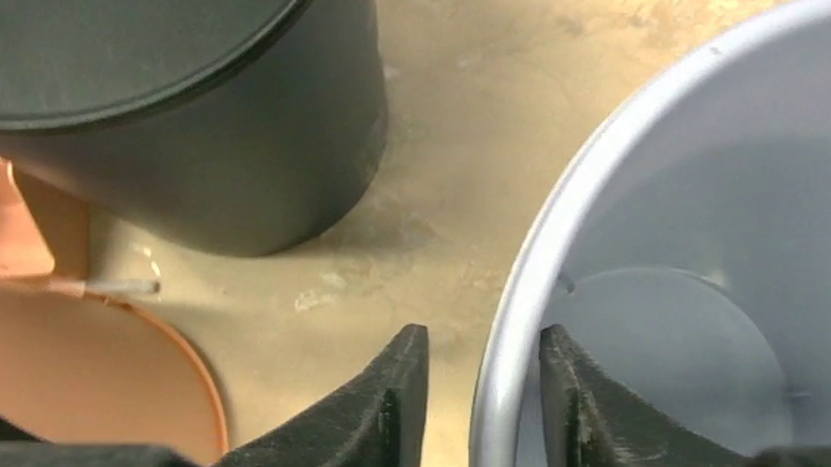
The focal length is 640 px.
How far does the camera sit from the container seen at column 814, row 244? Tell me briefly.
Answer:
Looks like 23.5 cm.
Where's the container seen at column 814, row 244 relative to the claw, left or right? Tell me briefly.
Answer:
Hmm, right.
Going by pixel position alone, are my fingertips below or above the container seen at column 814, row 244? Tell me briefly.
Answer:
In the shot, the fingertips are below the container seen at column 814, row 244.
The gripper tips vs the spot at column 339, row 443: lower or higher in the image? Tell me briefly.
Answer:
The gripper tips are higher in the image.
